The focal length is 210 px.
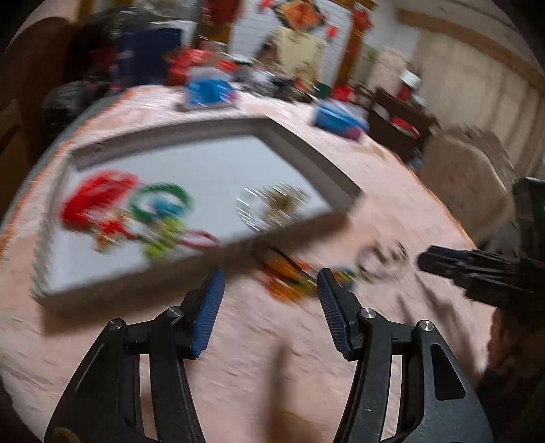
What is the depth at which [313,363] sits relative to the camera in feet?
0.41

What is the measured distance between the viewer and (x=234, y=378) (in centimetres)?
10.9

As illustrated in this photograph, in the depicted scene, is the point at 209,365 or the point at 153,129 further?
the point at 153,129

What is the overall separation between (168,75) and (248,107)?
0.43 m

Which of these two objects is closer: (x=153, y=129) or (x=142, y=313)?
(x=142, y=313)

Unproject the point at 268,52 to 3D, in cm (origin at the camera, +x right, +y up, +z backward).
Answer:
(-1.6, 221.7, -206.6)

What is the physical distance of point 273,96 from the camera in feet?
2.02

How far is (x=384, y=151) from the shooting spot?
0.46 metres

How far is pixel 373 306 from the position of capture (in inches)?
6.47

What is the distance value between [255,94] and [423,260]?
0.68 m

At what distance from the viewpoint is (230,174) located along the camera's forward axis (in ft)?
0.83

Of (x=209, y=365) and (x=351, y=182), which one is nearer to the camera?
(x=209, y=365)

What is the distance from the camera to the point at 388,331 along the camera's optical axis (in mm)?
62

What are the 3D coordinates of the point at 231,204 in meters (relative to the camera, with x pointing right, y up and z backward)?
(-0.040, 0.019, -0.217)

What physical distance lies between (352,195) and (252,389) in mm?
218

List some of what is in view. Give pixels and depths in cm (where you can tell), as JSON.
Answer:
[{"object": "red tassel knot", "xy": [98, 194], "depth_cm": 18.0}, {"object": "green bead bracelet", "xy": [159, 197]}, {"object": "white tray", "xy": [221, 159], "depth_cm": 27.2}, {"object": "padded chair", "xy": [466, 177]}]

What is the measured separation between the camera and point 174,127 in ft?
0.86

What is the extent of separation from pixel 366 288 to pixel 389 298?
0.03m
